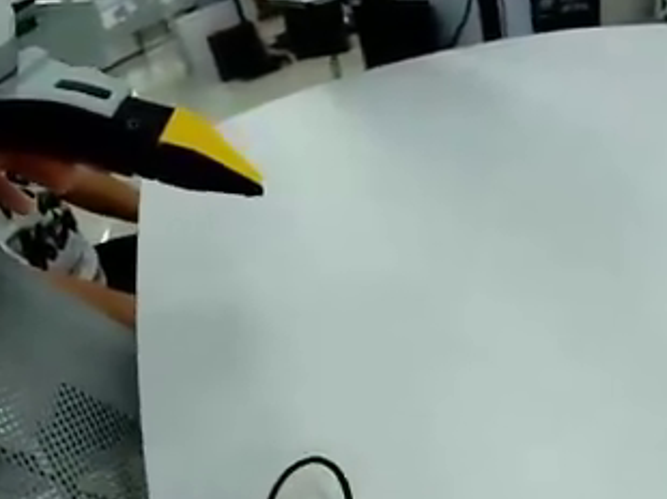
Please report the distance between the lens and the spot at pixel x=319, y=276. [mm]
~237 mm
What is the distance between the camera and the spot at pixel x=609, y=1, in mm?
~1638 mm
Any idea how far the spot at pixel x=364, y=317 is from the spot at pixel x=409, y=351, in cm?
~3.0 cm
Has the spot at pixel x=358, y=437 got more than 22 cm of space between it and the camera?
No
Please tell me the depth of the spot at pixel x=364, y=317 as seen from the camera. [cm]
~20.7 cm
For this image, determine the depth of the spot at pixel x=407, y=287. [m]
~0.216 m
